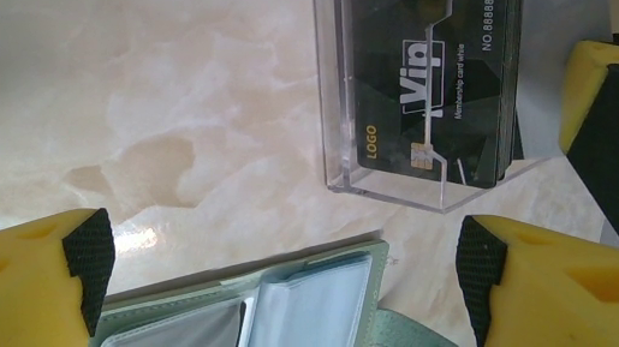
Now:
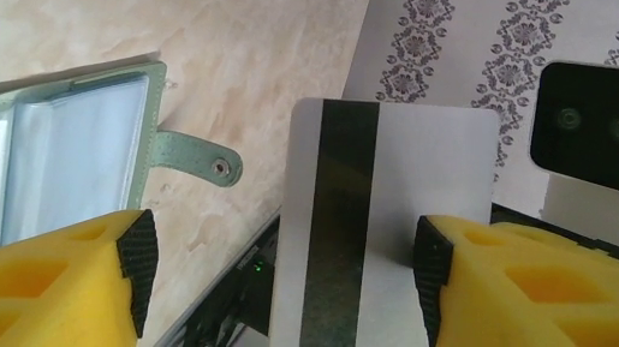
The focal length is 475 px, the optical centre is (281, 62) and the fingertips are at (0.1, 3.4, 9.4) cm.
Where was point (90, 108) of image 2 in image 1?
[319, 288]
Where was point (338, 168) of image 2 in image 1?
out of view
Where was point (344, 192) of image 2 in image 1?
out of view
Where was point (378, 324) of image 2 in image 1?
out of view
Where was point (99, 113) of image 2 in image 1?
[326, 292]
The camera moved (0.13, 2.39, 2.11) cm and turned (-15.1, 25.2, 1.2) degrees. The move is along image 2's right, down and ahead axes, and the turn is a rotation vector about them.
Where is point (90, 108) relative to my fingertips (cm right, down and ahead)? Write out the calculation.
Same point in image 1: (319, 288)
Lens distortion: small
With the camera's turn undone = (319, 288) rotated by (15.1, -25.2, -1.2) degrees = (111, 157)
Disparity in y = 157 - 108 = 49 px
Pixels from centre = 157 - 62 = 95 px
Depth = (focal length * move down - pixels from centre * move ahead) / disparity = (475 * 2.39 - 95 * 2.11) / 49 = (1135.25 - 200.45) / 49 = 934.8 / 49 = 19.1 cm
Right of the camera = (x - centre x) * depth / focal length = (90 - 281) * 19.1 / 475 = -7.7 cm
Down from the camera = (y - centre y) * depth / focal length = (108 - 62) * 19.1 / 475 = 1.8 cm
Offset = (right, down, depth) - fingertips = (-7.7, 1.8, 19.1) - (0.1, 3.4, 9.4) = (-7.8, -1.6, 9.7) cm
Between the fingers? no
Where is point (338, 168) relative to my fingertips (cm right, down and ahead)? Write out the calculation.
Same point in image 1: out of view, so can't triangulate
Depth ~ 8.4 cm
Right of the camera = (x - centre x) * depth / focal length = (338 - 281) * 8.4 / 475 = 1.0 cm
Down from the camera = (y - centre y) * depth / focal length = (168 - 62) * 8.4 / 475 = 1.9 cm
Offset = (right, down, depth) - fingertips = (1.0, 1.9, 8.4) - (0.1, 3.4, 9.4) = (0.9, -1.5, -1.0) cm
Between the fingers? maybe
